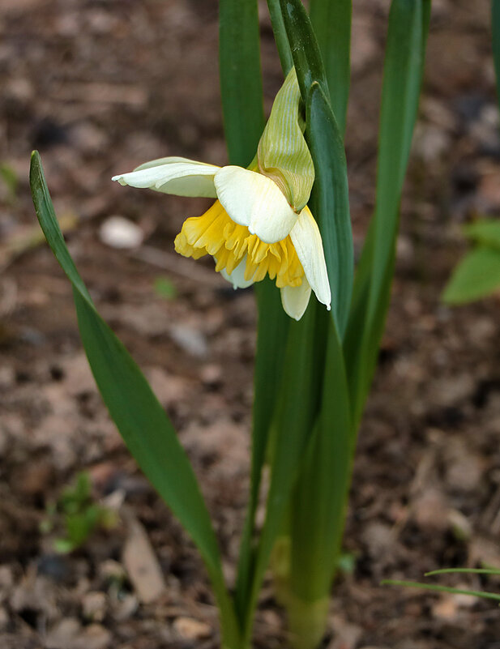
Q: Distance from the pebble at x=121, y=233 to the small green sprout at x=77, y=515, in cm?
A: around 21.6 centimeters
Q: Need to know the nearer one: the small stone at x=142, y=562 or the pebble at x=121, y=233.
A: the small stone
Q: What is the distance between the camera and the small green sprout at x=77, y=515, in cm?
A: around 43.5 centimeters
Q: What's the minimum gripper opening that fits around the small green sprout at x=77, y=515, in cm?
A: around 2.8 centimeters
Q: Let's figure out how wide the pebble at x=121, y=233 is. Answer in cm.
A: around 1.7 centimeters
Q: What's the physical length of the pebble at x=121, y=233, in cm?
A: around 2.6 centimeters
